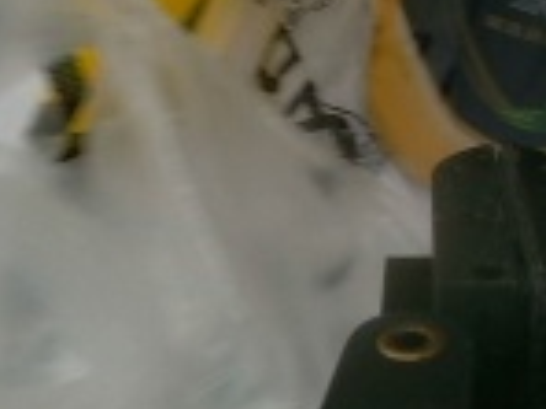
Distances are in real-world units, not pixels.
<question>Report the point-to-point distance between pixel (422, 322) and pixel (16, 300). A rough figure will do. Write numbers in words.</question>
<answer>one hundred two millimetres</answer>
<question>How much is the distance from pixel (510, 171) to pixel (455, 300)? A rough figure will do. Write numbers in words.</question>
<answer>thirty-three millimetres</answer>
<question>Work out how far pixel (16, 300) is from the camera's viewpoint. A rough figure will do. Write numbers in words.</question>
<answer>one hundred fifty-six millimetres</answer>
<question>Pixel (75, 31) or pixel (510, 171), farther from camera?</question>
<answer>pixel (75, 31)</answer>
<question>Could you estimate how far pixel (422, 322) is from the camera? A rough figure will do. Write numbers in words.</question>
<answer>seventy-three millimetres</answer>
<question>how far pixel (112, 141) from pixel (444, 370)
A rough figure will do. Write numbers in words.</question>
<answer>one hundred twelve millimetres</answer>
